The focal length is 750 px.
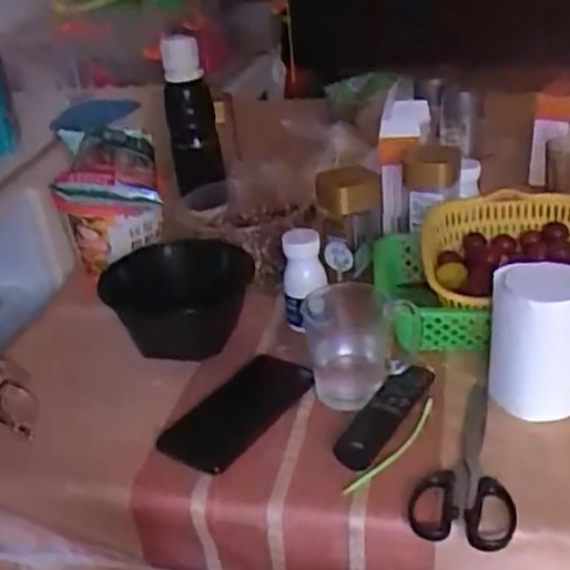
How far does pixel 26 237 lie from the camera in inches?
41.99

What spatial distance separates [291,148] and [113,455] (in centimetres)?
60.8

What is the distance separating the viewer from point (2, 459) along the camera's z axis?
2.393ft

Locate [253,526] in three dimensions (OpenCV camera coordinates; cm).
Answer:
(-2.6, 20.0, 61.4)

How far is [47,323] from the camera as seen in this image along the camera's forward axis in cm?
90.4

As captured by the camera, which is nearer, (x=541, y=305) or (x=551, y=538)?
(x=551, y=538)

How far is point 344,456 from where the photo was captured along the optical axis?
0.63 meters

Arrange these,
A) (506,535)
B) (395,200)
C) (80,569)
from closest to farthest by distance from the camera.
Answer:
(506,535) → (80,569) → (395,200)

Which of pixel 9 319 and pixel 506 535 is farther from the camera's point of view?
pixel 9 319

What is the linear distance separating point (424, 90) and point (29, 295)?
2.024 ft

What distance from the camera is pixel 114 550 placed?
680 millimetres

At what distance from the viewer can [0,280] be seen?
108.6 centimetres

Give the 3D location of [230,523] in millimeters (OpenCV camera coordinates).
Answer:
(-46, 200, 621)

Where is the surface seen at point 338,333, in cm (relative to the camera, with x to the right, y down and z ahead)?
(5.2, 4.7, 72.7)

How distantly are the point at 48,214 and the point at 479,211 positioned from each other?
580 mm

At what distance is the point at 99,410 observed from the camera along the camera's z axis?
29.97 inches

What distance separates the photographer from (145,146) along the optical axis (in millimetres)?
986

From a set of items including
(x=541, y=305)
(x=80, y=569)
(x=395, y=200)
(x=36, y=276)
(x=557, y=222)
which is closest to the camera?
(x=541, y=305)

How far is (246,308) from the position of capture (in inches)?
34.86

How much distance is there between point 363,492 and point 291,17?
1925 millimetres

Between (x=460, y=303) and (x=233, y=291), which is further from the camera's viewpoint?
(x=233, y=291)

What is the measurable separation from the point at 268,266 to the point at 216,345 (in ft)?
0.42

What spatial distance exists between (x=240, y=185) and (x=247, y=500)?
55.0 centimetres
